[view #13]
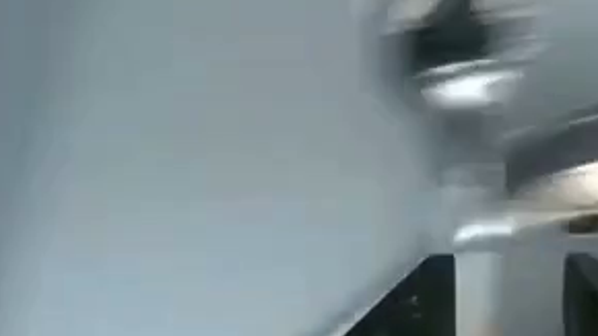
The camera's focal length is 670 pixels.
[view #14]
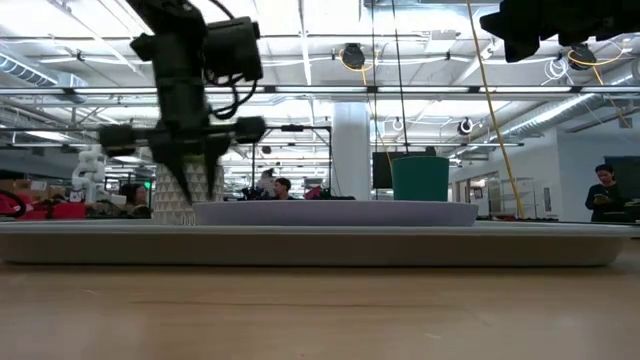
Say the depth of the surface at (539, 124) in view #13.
Its depth is about 13.2cm.
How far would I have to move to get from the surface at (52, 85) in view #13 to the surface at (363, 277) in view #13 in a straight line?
~7.2cm
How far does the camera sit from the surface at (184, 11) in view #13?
Roughly 12.2cm.
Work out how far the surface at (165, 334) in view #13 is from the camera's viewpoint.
Close to 15.8cm.
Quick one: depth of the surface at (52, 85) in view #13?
Looks like 12.9cm.
